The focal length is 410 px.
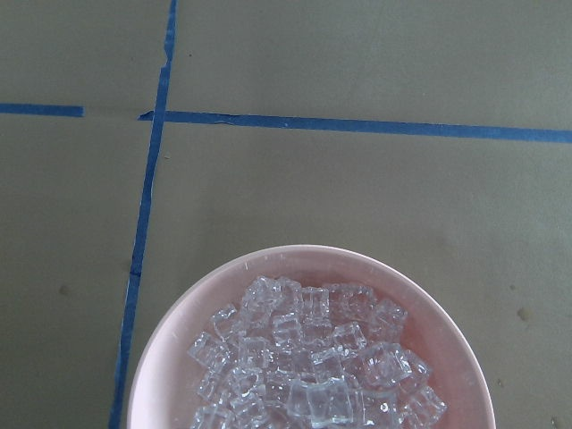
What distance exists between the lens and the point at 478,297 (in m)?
0.321

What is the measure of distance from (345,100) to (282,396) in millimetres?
239

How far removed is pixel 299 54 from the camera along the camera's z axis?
14.28 inches

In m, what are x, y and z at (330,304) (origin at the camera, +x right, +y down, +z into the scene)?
(0.030, 0.064, 0.288)

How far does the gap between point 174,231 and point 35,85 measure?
7.77 inches

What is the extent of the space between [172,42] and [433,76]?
0.765ft

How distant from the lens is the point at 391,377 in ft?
0.876

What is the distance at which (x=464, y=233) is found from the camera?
1.078 feet

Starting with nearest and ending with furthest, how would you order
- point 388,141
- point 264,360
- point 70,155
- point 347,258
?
point 347,258, point 264,360, point 388,141, point 70,155

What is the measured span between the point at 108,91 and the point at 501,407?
1.375ft

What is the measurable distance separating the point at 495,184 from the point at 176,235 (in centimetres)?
26.5

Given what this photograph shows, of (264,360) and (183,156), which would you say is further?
(183,156)

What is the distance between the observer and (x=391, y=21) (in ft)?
1.176

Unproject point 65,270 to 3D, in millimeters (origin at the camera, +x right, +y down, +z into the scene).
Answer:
(-192, 50, 358)

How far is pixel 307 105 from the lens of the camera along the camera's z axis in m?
0.356

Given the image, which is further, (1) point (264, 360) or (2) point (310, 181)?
(2) point (310, 181)

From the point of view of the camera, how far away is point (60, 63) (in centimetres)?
38.6

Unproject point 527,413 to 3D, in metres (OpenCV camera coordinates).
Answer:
(0.179, 0.149, 0.306)

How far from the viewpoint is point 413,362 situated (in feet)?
0.895

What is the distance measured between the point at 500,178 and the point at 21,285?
41.6 centimetres

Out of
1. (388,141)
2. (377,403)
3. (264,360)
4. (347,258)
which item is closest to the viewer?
(347,258)

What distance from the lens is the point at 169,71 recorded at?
37.3 centimetres

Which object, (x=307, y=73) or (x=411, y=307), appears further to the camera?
(x=307, y=73)
